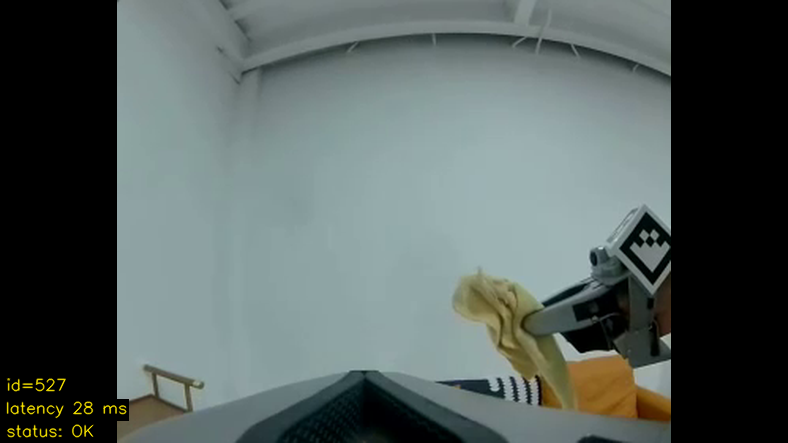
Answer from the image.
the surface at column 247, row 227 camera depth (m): 1.23
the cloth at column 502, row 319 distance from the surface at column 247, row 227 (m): 1.39
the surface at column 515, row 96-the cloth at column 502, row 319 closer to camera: cloth at column 502, row 319
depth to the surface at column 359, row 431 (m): 0.08
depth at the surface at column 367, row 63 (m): 1.49
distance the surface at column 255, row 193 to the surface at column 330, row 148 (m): 0.53
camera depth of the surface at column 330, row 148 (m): 1.33
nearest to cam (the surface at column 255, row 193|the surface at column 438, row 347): surface at column 438, row 347
